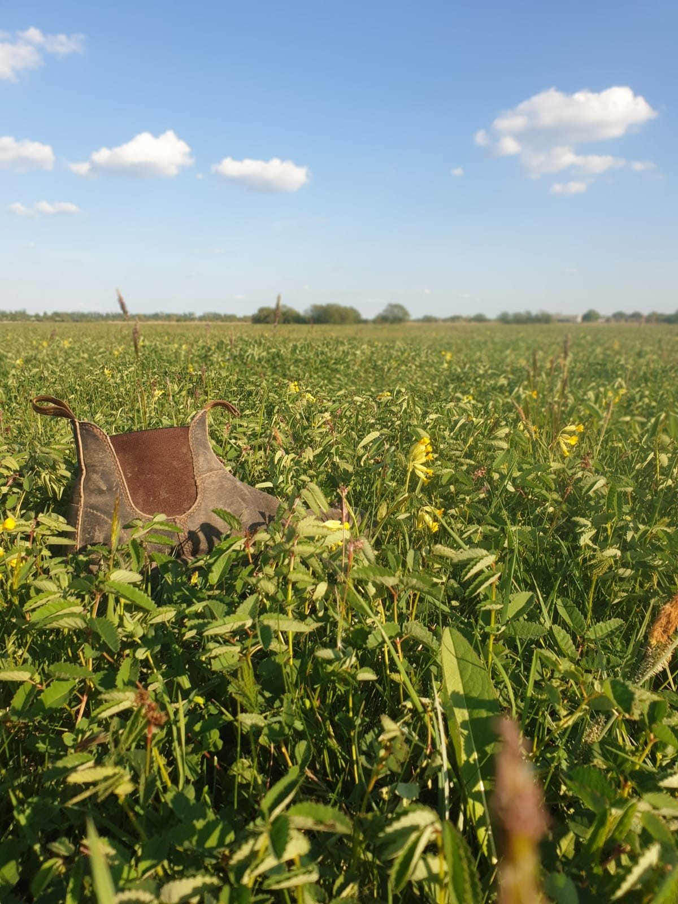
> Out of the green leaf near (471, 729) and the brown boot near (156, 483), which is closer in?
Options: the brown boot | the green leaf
the green leaf
